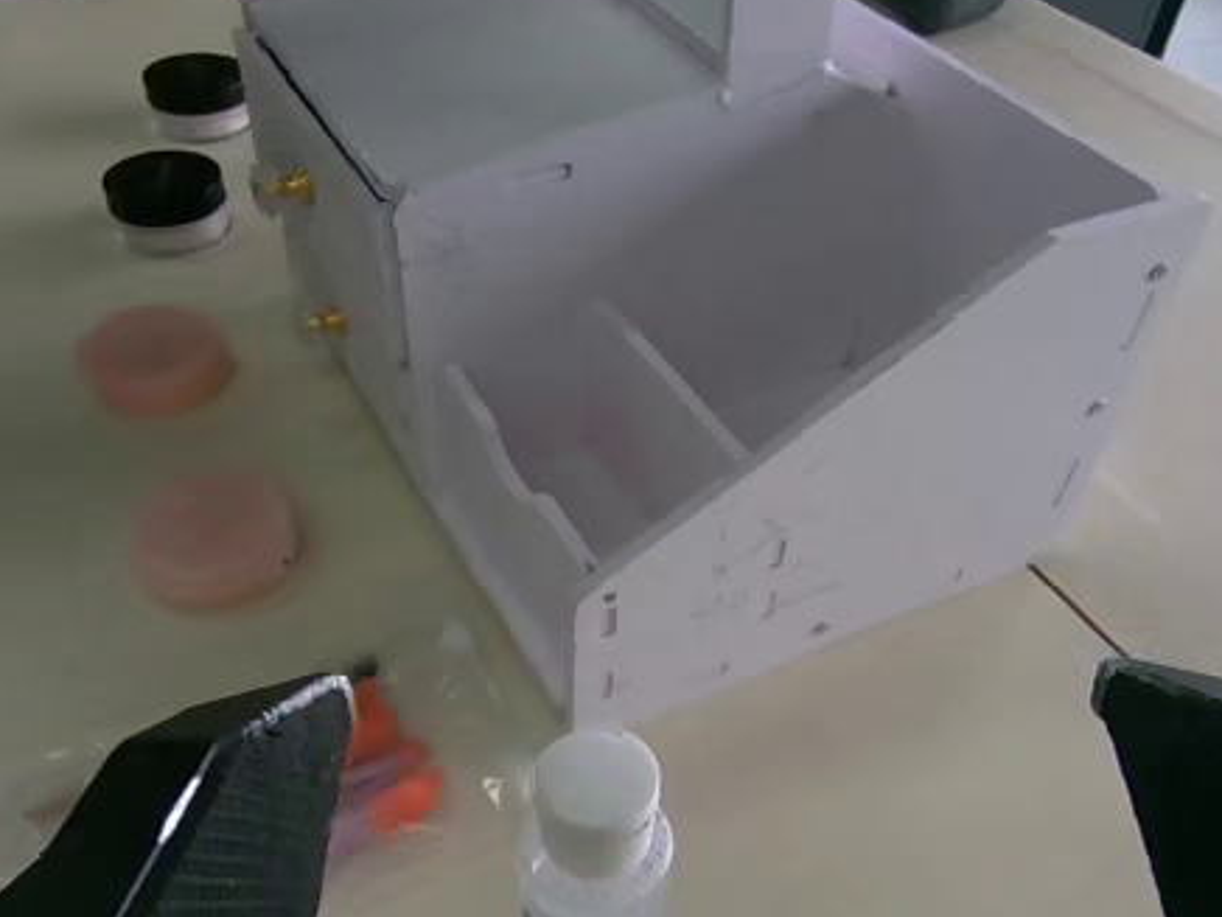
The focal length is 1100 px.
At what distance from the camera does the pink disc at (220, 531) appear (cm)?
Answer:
Somewhere near 36.6 cm.
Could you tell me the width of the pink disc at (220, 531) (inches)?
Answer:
Something like 2.1 in.
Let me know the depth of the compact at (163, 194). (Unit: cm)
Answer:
That's 48.2 cm.
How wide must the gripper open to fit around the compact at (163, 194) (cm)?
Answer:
4.9 cm
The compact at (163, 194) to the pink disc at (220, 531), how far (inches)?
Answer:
8.2 in or so.
